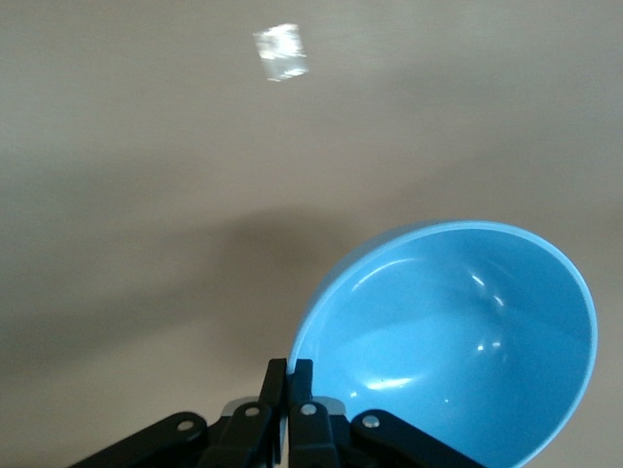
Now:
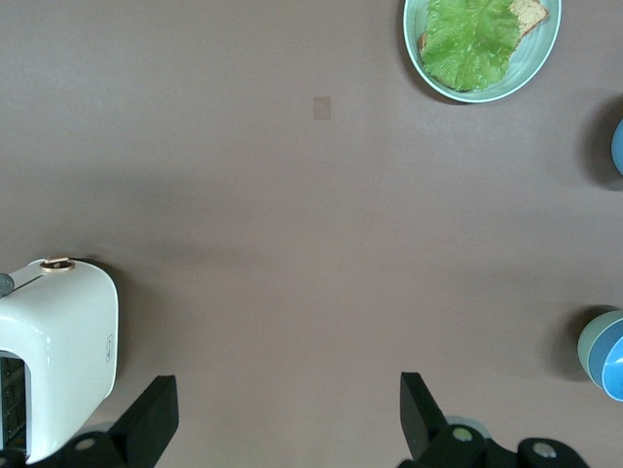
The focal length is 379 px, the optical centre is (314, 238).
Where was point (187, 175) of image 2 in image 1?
[69, 273]
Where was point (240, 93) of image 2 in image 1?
[107, 72]
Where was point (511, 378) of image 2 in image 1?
out of view
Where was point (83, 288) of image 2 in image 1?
out of view
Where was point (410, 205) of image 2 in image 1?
[478, 179]
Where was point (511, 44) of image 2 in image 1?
out of view
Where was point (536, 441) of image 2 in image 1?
on the gripper
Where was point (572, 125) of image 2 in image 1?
out of view
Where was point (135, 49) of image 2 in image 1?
out of view
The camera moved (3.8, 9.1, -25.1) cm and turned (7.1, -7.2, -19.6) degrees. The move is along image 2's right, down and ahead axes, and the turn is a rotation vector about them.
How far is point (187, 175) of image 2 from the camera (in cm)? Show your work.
In image 1: (69, 273)
Lens distortion: small
With the camera's turn undone = (69, 273) rotated by (-7.1, 7.2, 19.6) degrees = (125, 244)
Parallax in y = 244 - 175 = 69 px
Pixels from centre = 244 - 238 = 6 px
Depth = (focal length · move down - pixels from centre · move ahead) / parallax = (379 · 9.1 - 6 · (-25.1)) / 69 = (3448.9 - (-150.6)) / 69 = 3599.5 / 69 = 52.2 cm
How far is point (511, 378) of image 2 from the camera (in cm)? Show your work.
In image 1: out of view, so can't triangulate
Depth by eye ≈ 62.2 cm
